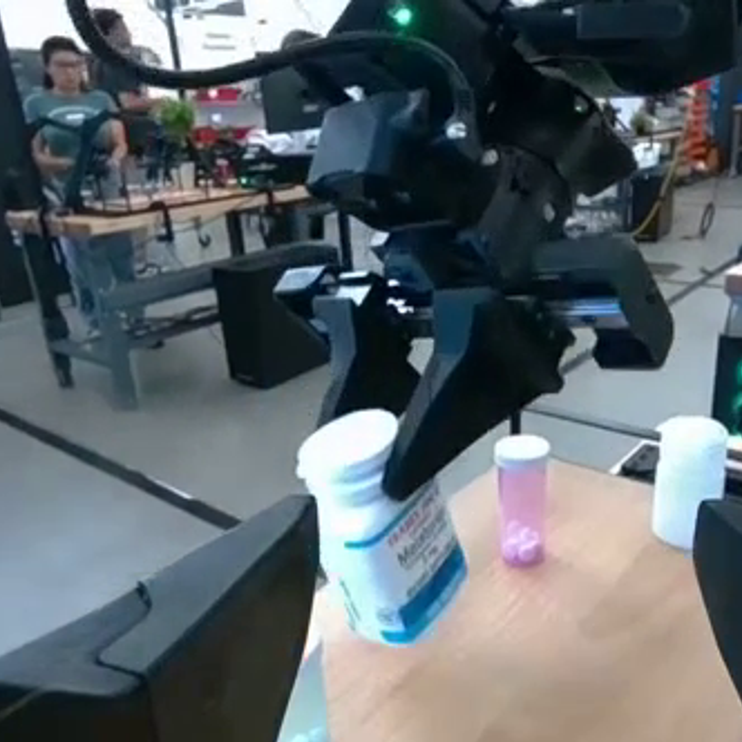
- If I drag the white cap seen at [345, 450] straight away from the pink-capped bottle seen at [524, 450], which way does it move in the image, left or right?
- left
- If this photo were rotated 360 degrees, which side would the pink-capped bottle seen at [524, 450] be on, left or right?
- right
